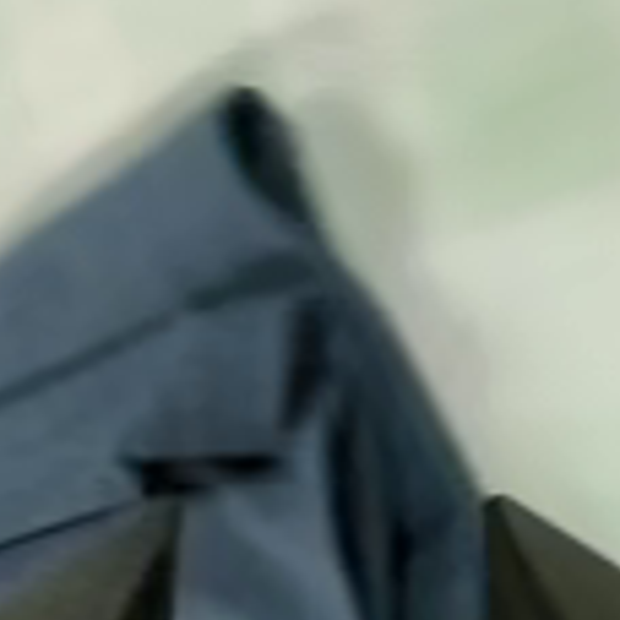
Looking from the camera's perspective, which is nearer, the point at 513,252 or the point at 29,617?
the point at 29,617

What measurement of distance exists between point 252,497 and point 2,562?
0.365ft

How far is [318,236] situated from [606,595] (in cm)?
13.5

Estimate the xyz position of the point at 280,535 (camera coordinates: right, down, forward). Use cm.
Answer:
(-0.7, 5.5, 30.2)

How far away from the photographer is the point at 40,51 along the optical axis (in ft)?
1.047

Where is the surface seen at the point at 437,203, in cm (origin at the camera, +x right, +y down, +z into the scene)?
(2.6, -2.2, 25.2)

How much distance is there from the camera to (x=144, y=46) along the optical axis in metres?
0.293

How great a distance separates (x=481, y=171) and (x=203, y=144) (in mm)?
73

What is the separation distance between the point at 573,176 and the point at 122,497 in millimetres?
163

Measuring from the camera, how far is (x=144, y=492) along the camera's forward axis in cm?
33.1

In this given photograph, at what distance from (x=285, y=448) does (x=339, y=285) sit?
45 mm

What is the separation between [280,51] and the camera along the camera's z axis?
26.6 centimetres

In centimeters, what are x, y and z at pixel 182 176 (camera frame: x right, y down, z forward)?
(-3.0, -3.1, 29.4)

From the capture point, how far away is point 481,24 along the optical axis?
0.760 feet

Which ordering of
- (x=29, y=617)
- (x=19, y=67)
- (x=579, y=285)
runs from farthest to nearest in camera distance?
1. (x=19, y=67)
2. (x=579, y=285)
3. (x=29, y=617)

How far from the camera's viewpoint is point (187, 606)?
334mm

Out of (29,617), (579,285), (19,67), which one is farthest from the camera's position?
(19,67)

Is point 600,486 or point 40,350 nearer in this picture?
point 600,486

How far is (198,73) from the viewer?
28.3cm

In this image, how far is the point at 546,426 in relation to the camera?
0.823 ft

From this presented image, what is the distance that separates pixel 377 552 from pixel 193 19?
5.04 inches

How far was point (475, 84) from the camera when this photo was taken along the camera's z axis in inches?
9.34

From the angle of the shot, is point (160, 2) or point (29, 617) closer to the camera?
point (29, 617)
